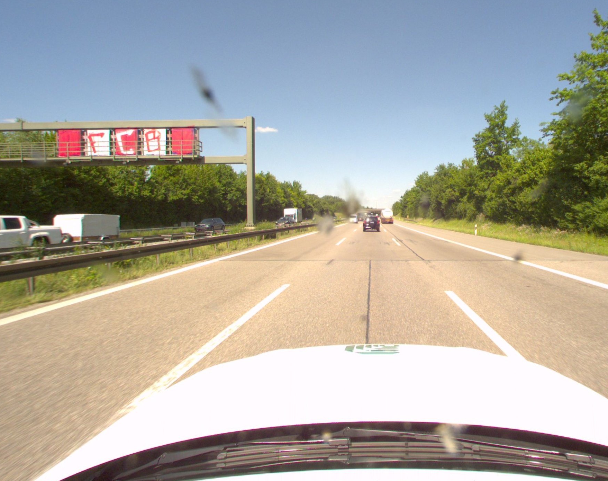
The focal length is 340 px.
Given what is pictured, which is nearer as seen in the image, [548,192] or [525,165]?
[548,192]

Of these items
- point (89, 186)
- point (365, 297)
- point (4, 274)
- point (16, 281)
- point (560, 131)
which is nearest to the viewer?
point (365, 297)

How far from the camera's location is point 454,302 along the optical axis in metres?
5.48

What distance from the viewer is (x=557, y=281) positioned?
6792 mm

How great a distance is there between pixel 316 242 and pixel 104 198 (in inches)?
1275

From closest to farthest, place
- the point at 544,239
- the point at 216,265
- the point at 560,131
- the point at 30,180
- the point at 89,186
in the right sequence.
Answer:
the point at 216,265 < the point at 544,239 < the point at 560,131 < the point at 30,180 < the point at 89,186

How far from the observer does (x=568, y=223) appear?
20.2m

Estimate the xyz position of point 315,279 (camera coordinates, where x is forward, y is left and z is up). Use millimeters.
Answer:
(8123, -350, -914)

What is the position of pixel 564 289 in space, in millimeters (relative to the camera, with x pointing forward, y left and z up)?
(6024, -5276, -1016)

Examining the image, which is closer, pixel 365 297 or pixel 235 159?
pixel 365 297

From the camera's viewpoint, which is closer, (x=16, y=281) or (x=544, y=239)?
(x=16, y=281)

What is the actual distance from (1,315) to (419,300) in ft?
22.0

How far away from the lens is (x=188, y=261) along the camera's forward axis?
40.3ft

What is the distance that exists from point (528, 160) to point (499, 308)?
3035 cm

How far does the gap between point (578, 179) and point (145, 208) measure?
47987mm

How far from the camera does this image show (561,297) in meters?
5.44

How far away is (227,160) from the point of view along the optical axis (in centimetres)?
2368

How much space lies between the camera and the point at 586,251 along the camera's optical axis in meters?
13.2

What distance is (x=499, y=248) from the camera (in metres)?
14.3

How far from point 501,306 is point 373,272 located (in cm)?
406

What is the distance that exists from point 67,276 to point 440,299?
8540 millimetres

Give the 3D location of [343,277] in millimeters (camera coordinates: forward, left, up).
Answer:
(8349, -1034, -904)

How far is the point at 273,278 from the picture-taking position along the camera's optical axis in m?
8.73
